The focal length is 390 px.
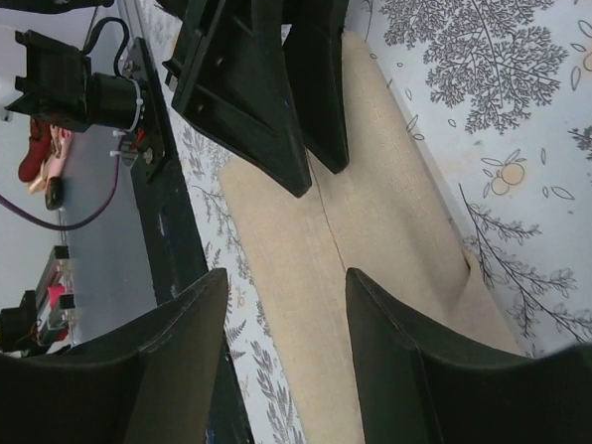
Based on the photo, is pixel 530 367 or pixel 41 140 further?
pixel 41 140

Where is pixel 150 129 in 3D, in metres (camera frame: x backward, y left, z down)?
(-0.476, 0.179, -0.113)

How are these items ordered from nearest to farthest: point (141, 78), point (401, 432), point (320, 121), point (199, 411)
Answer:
1. point (401, 432)
2. point (199, 411)
3. point (320, 121)
4. point (141, 78)

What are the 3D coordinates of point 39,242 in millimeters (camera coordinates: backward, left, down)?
(-2141, 1440, 117)

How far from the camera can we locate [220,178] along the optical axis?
12.90 inches

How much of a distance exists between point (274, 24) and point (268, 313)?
0.196 m

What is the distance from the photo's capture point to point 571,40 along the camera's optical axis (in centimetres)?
16.5

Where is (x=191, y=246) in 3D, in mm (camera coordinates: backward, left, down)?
(-405, 109, 26)

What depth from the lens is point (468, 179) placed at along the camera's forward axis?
196 millimetres

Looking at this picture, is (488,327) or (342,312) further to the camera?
(342,312)

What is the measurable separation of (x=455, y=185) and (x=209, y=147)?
0.251 meters

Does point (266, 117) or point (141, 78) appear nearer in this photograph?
point (266, 117)

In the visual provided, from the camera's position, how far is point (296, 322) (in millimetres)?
280

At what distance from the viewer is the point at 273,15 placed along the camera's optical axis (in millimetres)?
174

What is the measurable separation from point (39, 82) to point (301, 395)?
0.389 meters

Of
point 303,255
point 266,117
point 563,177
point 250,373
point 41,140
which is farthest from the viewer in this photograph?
point 41,140

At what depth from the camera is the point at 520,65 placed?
0.588 ft

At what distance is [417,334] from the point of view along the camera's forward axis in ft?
0.275

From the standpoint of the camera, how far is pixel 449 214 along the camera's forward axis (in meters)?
0.203

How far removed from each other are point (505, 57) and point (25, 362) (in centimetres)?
21.3

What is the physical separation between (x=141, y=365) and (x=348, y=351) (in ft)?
0.646

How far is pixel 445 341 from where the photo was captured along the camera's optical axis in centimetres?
7.9

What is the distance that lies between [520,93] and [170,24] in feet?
1.342
